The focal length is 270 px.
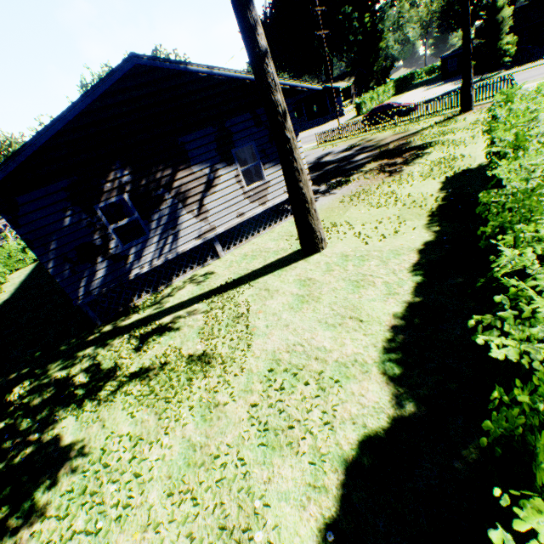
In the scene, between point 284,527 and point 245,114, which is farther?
point 245,114

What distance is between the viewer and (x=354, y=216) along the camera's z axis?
10.3 metres

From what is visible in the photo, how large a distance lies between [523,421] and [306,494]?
9.43ft

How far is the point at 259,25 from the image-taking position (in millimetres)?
6363

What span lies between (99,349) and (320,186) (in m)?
12.8

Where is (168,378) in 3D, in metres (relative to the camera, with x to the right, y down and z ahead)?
(-2.26, 2.33, 5.95)

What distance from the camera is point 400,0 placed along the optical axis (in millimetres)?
51375

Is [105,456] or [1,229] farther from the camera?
[1,229]

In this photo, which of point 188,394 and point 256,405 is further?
point 188,394

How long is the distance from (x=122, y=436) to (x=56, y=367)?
4599 millimetres

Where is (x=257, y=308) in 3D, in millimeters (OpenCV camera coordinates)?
(-398, 965, 7270)

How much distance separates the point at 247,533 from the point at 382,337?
11.7 ft

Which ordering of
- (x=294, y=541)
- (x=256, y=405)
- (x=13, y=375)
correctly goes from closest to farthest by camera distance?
(x=294, y=541)
(x=256, y=405)
(x=13, y=375)

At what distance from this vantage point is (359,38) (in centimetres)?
5125

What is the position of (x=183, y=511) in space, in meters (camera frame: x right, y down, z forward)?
(-1.21, 3.27, 3.71)

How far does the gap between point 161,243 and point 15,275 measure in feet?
70.1

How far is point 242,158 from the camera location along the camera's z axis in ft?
53.2

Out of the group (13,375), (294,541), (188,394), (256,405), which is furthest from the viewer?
(13,375)

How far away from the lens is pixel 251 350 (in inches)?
235

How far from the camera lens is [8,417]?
22.2 ft

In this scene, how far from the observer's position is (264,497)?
11.7 ft

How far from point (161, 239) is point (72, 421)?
585cm

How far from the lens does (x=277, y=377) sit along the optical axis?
5.12m
